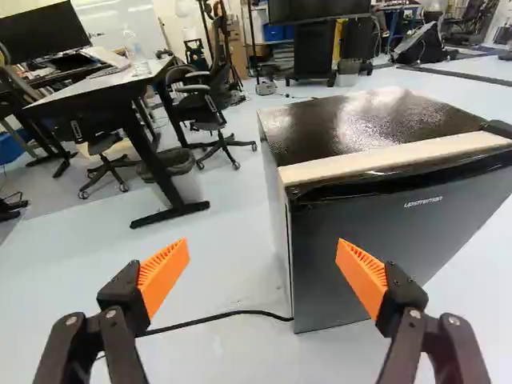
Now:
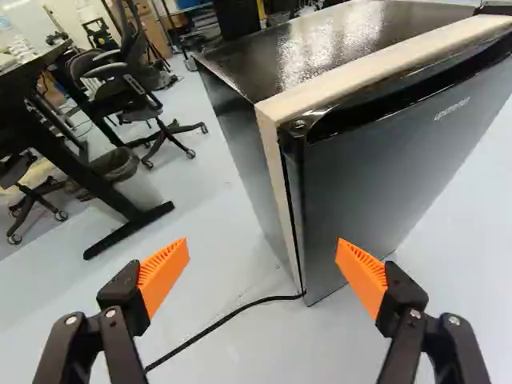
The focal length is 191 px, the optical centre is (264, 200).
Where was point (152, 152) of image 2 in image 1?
[206, 156]
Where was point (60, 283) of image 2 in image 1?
[106, 240]
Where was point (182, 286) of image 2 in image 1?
[195, 275]
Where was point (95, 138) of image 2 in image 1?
[167, 133]
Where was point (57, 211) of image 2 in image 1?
[122, 183]
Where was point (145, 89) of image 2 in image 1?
[217, 108]
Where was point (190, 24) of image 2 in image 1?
[269, 54]
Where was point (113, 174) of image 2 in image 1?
[173, 168]
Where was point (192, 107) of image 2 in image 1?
[249, 126]
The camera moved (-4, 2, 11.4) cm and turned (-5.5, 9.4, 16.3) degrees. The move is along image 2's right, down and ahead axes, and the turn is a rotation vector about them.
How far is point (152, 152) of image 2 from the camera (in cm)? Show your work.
In image 1: (206, 156)
Lens distortion: small
Without the rotation = (206, 156) rotated by (5.5, -9.4, -16.3) degrees = (154, 157)
Disparity in y = 157 - 152 = 5 px, too small to triangulate
Estimated depth ≈ 150.5 cm
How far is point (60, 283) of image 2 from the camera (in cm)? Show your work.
In image 1: (106, 240)
Lens distortion: too large to triangulate
Estimated depth ≈ 94.5 cm
